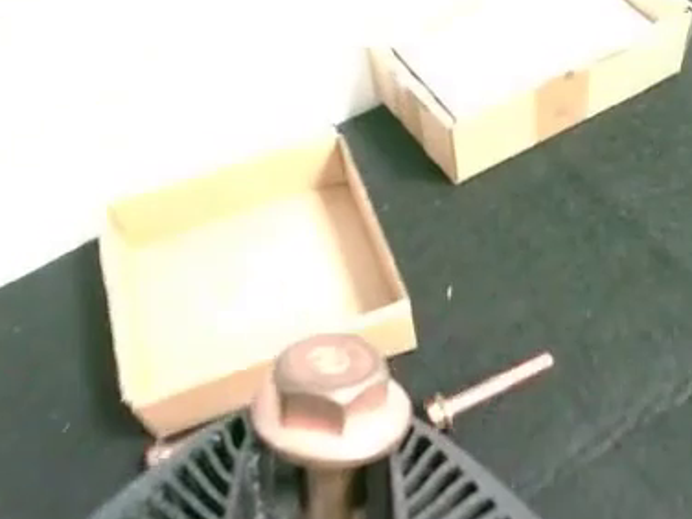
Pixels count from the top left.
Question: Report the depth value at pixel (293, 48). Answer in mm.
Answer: 565 mm

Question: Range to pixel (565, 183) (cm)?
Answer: 53 cm

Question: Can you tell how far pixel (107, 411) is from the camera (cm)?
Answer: 47 cm

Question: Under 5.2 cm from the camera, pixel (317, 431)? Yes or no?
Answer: No

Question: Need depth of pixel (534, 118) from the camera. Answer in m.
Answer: 0.54 m

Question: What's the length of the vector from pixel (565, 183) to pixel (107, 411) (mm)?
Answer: 307 mm

